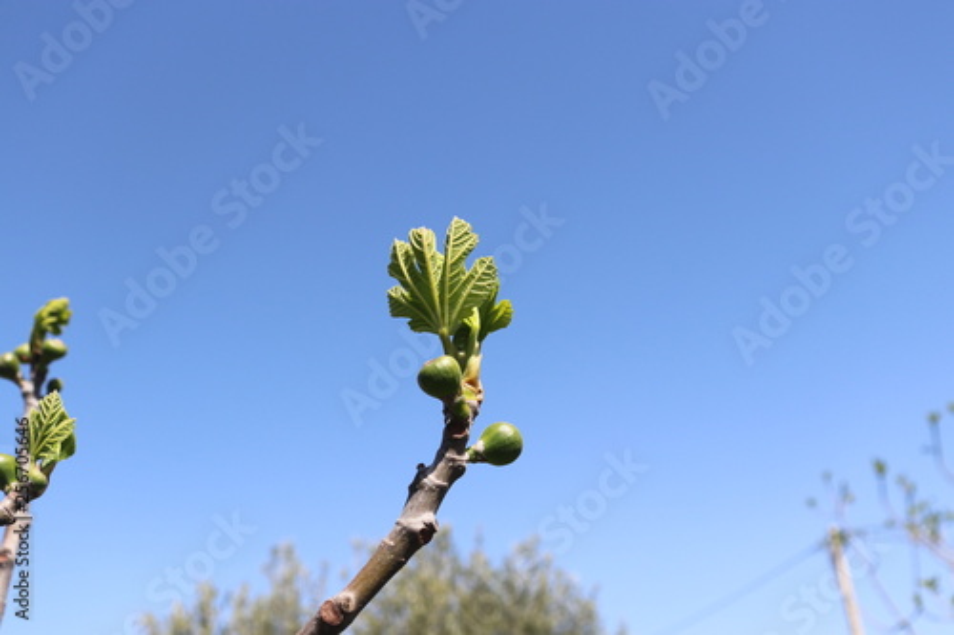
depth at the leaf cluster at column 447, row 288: 45.0 centimetres
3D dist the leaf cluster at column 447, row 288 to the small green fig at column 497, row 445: 6.0 centimetres
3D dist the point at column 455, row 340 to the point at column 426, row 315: 1.6 centimetres
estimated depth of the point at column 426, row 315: 45.5 centimetres
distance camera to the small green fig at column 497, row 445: 45.3 centimetres
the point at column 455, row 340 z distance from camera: 46.4 centimetres
